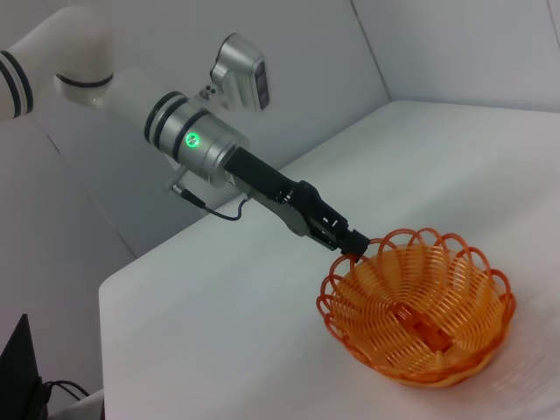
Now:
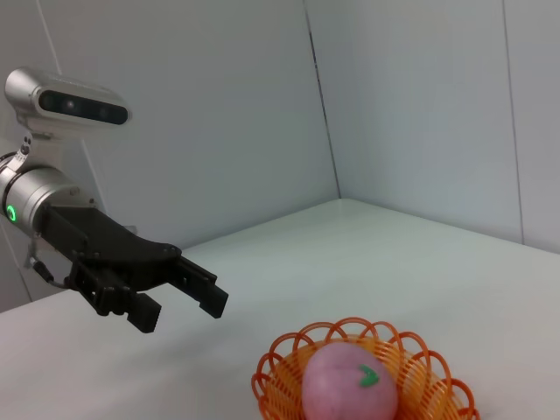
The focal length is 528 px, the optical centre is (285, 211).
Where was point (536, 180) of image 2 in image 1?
out of view
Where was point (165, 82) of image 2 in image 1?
[194, 32]
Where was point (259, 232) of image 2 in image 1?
[316, 155]
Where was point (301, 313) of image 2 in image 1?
[361, 228]
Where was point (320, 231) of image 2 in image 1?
[373, 142]
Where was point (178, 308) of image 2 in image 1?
[254, 243]
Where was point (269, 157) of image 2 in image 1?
[311, 79]
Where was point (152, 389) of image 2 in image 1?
[244, 319]
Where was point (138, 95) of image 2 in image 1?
[172, 52]
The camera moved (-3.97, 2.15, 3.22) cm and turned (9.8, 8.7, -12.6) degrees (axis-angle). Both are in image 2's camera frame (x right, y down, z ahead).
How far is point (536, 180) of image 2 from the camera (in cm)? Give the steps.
Same point in image 1: out of view, so can't triangulate
Depth ≈ 59.1 cm
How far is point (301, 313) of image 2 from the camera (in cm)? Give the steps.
Same point in image 1: (361, 228)
Lens distortion: small
Corrected for the turn = (361, 228) rotated by (-9.8, -8.7, 12.6) degrees = (266, 326)
Parallax in x = 266 - 301 = -35 px
Pixels from centre = 266 - 285 = -19 px
Depth = (focal length × move right - pixels from centre × move ahead) / parallax = (528 × (-3.97) - (-19) × 3.22) / (-35) = (-2096.16 - (-61.18)) / (-35) = -2034.98 / (-35) = 58.1 cm
